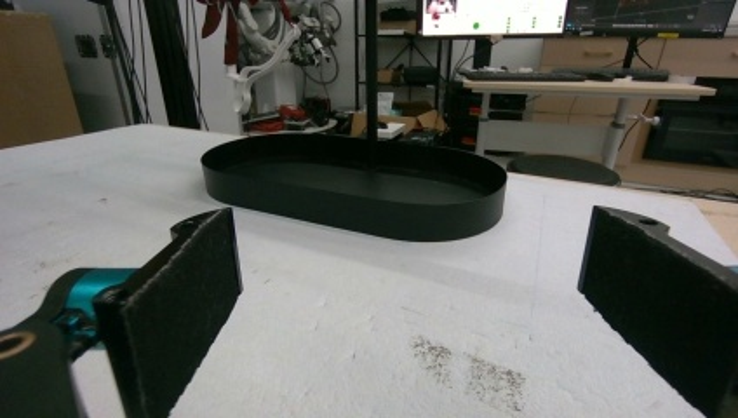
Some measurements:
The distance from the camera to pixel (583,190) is 38.6 centimetres.
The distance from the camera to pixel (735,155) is 215.5 centimetres.
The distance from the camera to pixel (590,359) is 17.8 centimetres.
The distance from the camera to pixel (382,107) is 264.0 centimetres.
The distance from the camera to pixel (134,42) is 160.5 centimetres.
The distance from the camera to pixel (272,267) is 24.7 centimetres.
